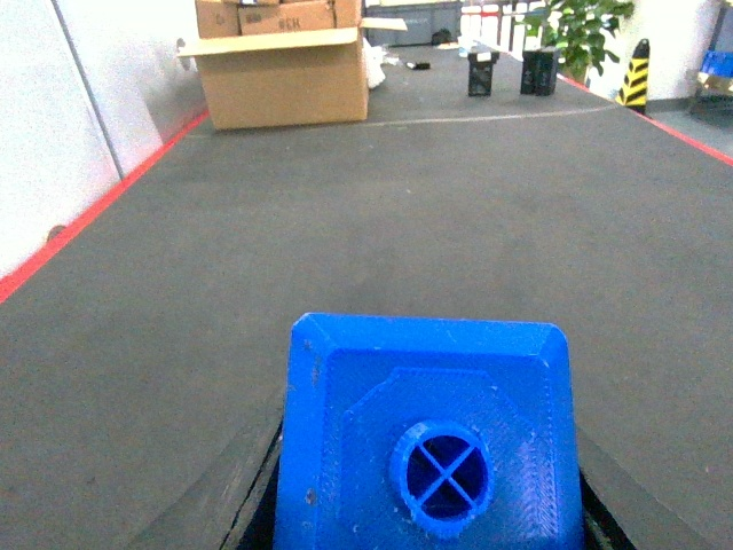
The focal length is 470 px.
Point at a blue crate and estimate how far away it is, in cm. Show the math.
Position in the image: (428, 435)
Opposite edges: (284, 431), (573, 431)
Size in pixels = 573 - 284 = 289 px
Physical size ≈ 4.4 cm
Depth = focal length * physical size / size in pixels = 470 * 4.4 / 289 = 7.2 cm
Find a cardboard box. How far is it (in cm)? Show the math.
Position in the image: (218, 17)
Opposite edges: (197, 19), (238, 16)
Size in pixels = sqrt((238 - 197)^2 + (19 - 16)^2) = 41 px
Physical size ≈ 11.1 cm
Depth = focal length * physical size / size in pixels = 470 * 11.1 / 41 = 127.2 cm
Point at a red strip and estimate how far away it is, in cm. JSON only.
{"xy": [39, 262], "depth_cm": 74.4}
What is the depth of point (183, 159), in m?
1.151
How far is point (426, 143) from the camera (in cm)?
113.4
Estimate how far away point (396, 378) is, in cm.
6.9
